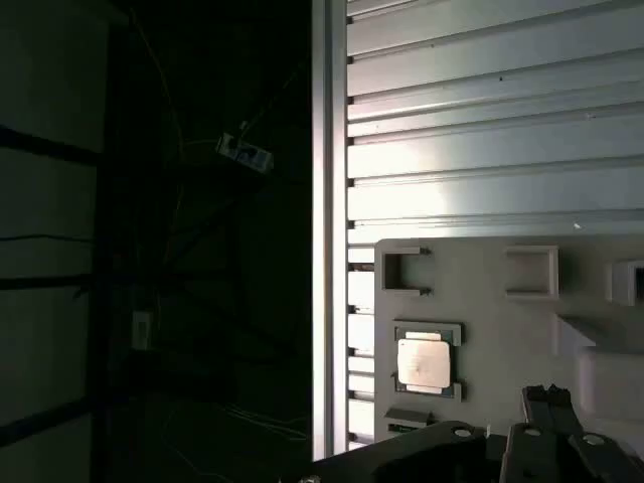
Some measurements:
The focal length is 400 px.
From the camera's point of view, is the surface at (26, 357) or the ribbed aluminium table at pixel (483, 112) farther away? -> The surface at (26, 357).
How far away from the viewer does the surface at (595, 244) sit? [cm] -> ~27.6 cm.
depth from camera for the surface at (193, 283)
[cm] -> ~165.4 cm.
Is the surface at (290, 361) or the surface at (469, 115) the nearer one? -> The surface at (469, 115).
